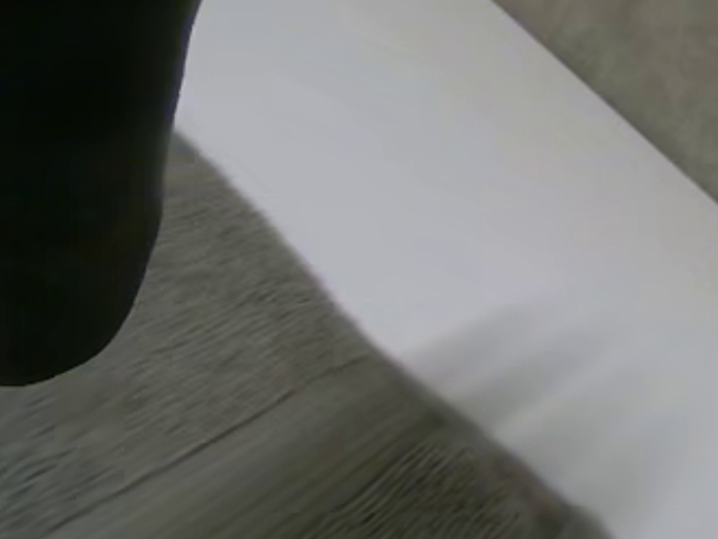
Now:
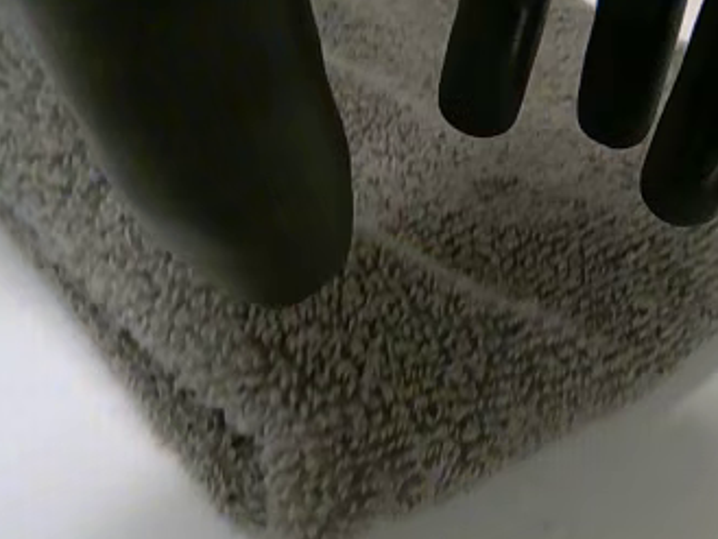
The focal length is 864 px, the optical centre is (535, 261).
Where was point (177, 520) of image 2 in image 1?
out of view
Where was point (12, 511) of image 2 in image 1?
out of view
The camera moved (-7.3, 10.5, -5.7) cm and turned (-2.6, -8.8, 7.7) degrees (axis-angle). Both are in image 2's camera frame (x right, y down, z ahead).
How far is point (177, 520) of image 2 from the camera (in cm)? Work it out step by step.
Same point in image 1: out of view, so can't triangulate
Depth by eye ≈ 25.9 cm
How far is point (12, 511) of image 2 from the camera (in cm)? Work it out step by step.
Same point in image 1: out of view, so can't triangulate
Depth by eye ≈ 25.2 cm
